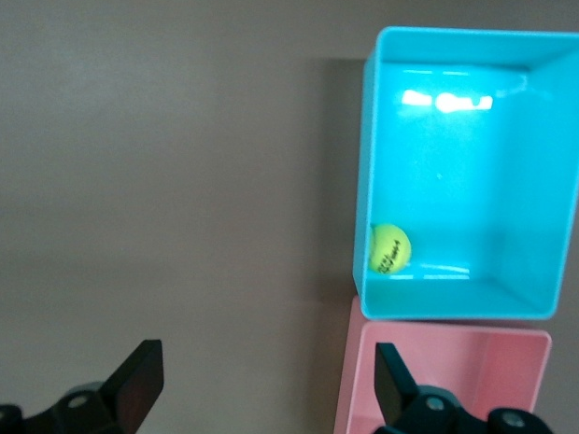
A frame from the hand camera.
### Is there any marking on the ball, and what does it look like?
Yes, it has dark lettering printed across it.

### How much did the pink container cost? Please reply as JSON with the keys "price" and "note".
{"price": null, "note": "The photo can't show what the pink container cost."}

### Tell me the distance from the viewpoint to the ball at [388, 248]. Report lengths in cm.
46.1

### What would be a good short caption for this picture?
A robot gripper hovers near two colourful bins, with a lone ball resting in one of them.

